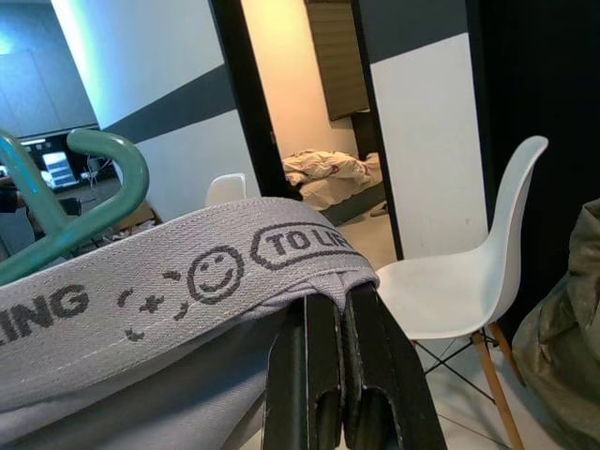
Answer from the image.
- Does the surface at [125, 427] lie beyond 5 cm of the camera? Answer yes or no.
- yes
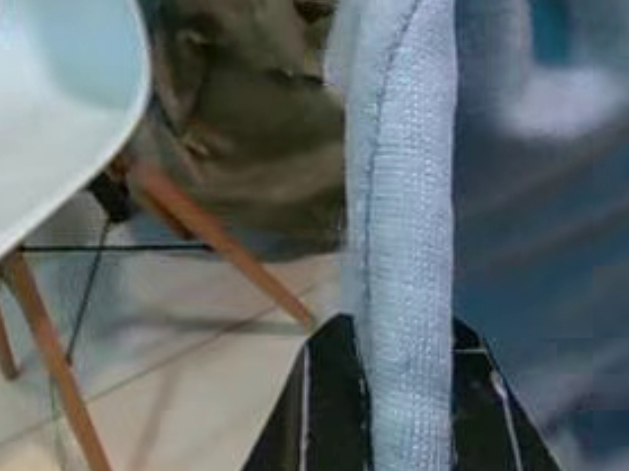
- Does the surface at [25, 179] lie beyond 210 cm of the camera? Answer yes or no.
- no
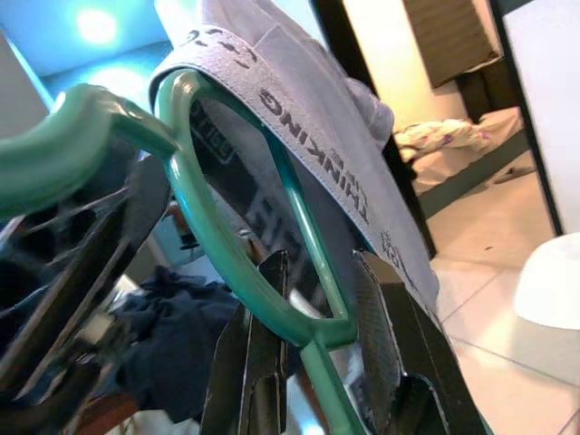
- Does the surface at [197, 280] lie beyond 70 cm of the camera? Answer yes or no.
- yes
